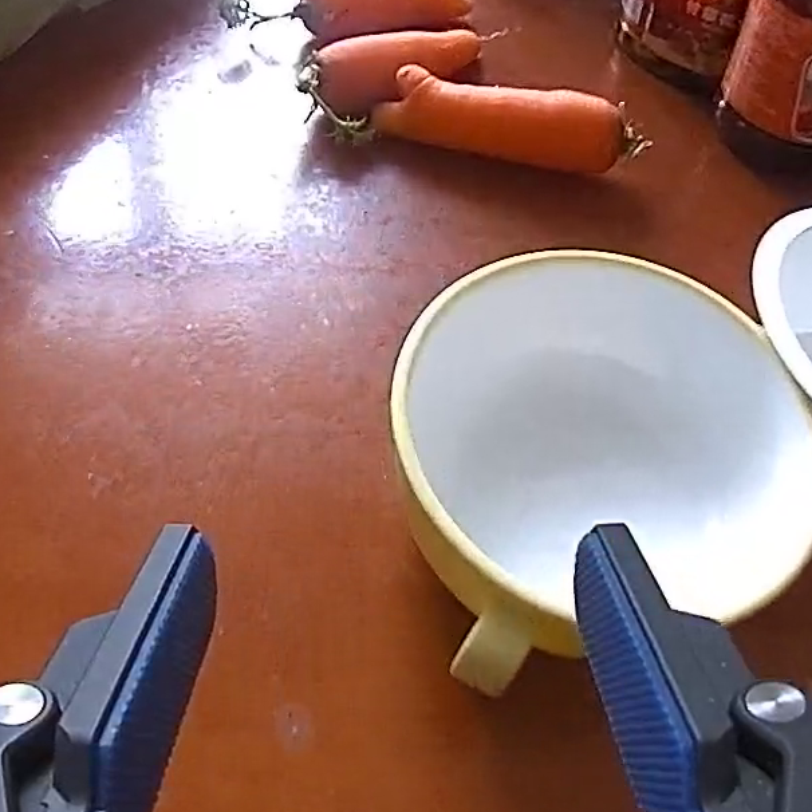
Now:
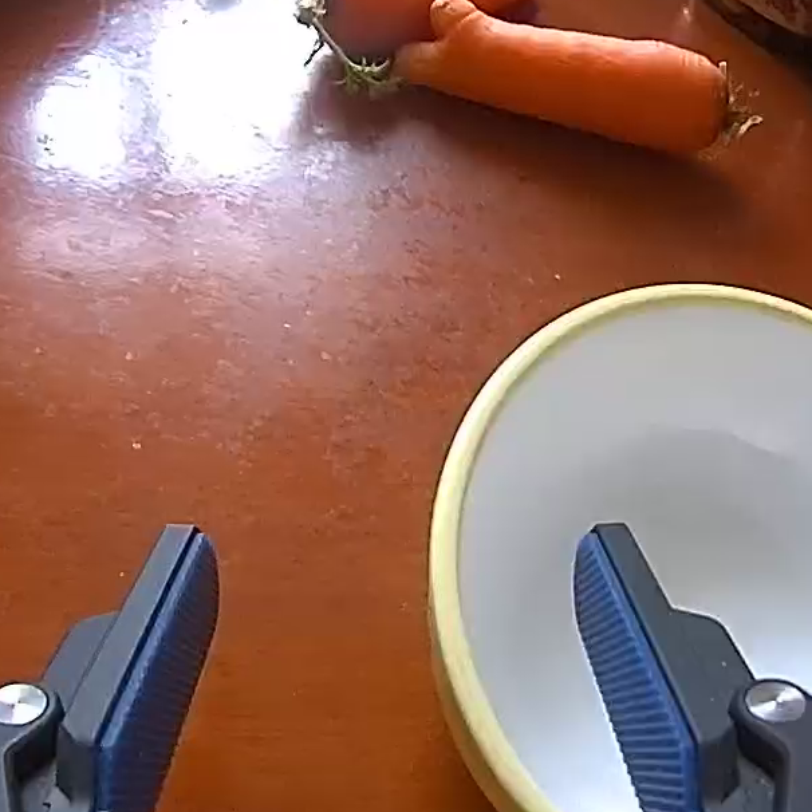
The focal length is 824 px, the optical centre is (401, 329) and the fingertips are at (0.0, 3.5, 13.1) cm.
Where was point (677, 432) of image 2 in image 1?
[564, 357]
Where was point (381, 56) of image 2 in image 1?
[360, 114]
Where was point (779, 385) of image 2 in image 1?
[635, 323]
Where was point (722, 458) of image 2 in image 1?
[601, 377]
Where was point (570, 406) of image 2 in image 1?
[474, 345]
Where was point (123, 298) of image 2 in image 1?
[158, 318]
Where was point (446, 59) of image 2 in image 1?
[408, 114]
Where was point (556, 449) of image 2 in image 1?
[470, 378]
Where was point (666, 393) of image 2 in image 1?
[553, 328]
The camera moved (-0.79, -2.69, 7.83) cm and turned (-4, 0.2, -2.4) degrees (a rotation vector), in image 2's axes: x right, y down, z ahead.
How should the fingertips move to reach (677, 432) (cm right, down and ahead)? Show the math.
Match in image 1: (564, 357)
Lens distortion: small
With the camera's turn undone = (564, 357) rotated by (4, -0.2, 2.4) degrees = (561, 306)
Disparity in y = 306 - 432 = -126 px
Pixels from centre = 306 - 329 = -23 px
Depth = (focal length × move down - pixels from centre × move ahead) / disparity = (824 × (-2.69) - (-23) × 7.83) / (-126) = (-2216.56 - (-180.09)) / (-126) = -2036.47 / (-126) = 16.2 cm
Right of the camera ≈ 5.7 cm
Down from the camera ≈ 2.1 cm
From the fingertips = (right, down, depth) - fingertips = (5.7, 2.1, 16.2) - (0.0, 3.5, 13.1) = (5.7, -1.4, 3.1) cm
If I closed now, would that point be between the fingertips? no
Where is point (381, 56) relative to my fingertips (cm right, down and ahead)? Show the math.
Match in image 1: (360, 114)
Lens distortion: too large to triangulate
Depth ≈ 24.2 cm
Right of the camera ≈ -0.6 cm
Down from the camera ≈ -8.3 cm
From the fingertips = (right, down, depth) - fingertips = (-0.6, -8.3, 24.2) - (0.0, 3.5, 13.1) = (-0.6, -11.8, 11.1) cm
If I closed now, would that point be between the fingertips? no
